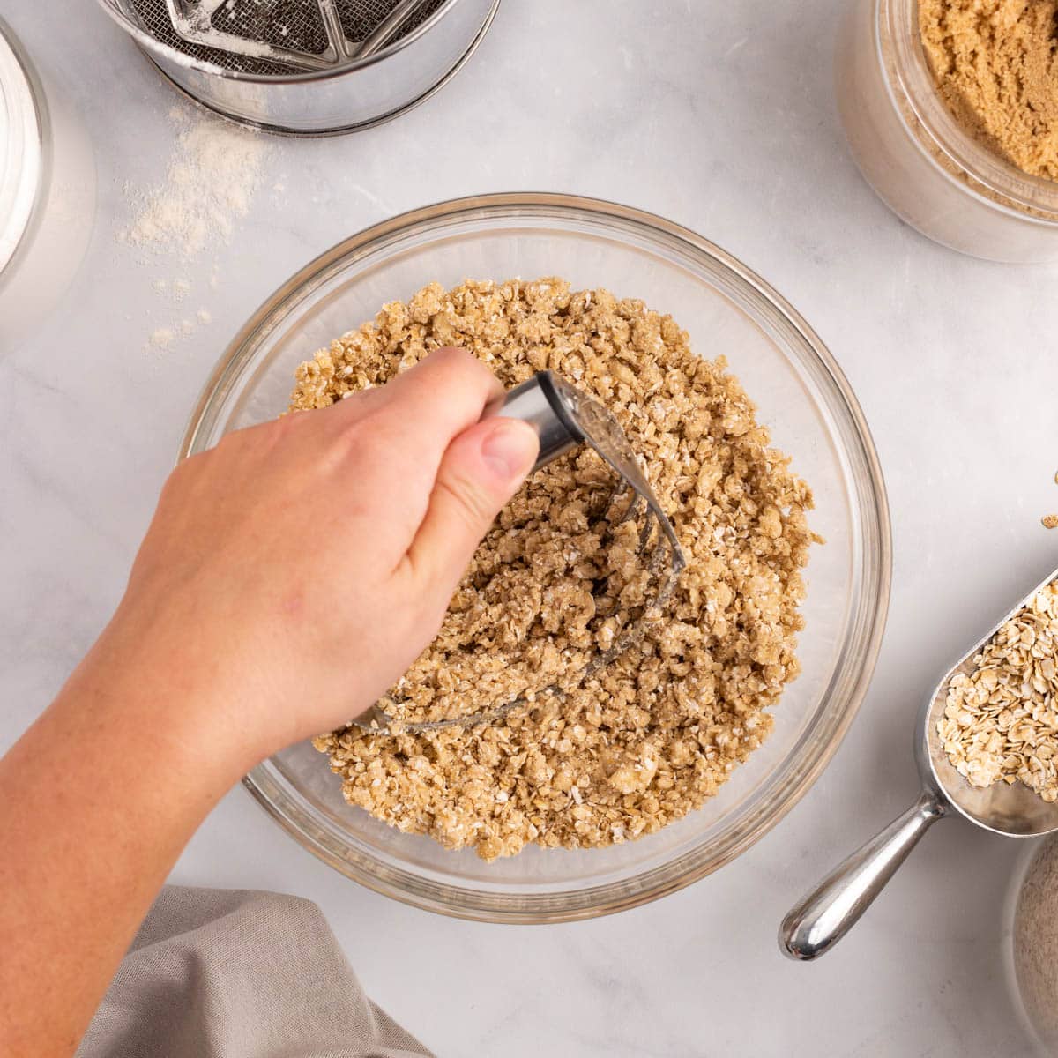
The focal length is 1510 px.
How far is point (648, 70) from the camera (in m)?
0.532
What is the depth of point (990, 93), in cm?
47.4
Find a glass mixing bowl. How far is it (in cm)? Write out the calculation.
Location: (783, 406)
Edges: (545, 195), (645, 898)
Size in the image = sqrt((645 - 545)^2 + (898 - 195)^2) = 710 px
Physical size ≈ 23.9 cm
Distance from the camera = focal length * physical size / size in the image = 1510 * 23.9 / 710 = 50.8 cm
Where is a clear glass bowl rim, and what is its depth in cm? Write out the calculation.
Location: (850, 658)
Edges: (532, 192), (659, 896)
Size in the image = sqrt((659 - 532)^2 + (896 - 192)^2) = 715 px
Physical size ≈ 23.7 cm
Distance from the camera = focal length * physical size / size in the image = 1510 * 23.7 / 715 = 50.1 cm
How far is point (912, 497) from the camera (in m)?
0.529
